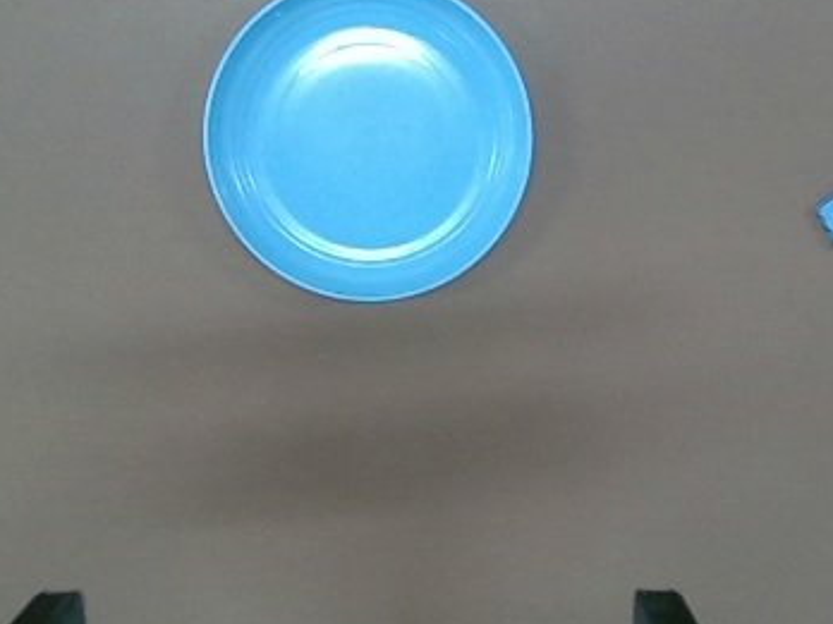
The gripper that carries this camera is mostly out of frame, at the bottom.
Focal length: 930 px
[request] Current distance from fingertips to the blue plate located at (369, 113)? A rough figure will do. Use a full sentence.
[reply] From the end effector fingertips to the blue plate located at (369, 113) it is 44 cm.
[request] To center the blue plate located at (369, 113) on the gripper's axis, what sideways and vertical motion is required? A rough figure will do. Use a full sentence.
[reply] In the gripper's frame, pointing the fingers straight at the blue plate located at (369, 113) calls for a shift of 2 cm left and 12 cm up.
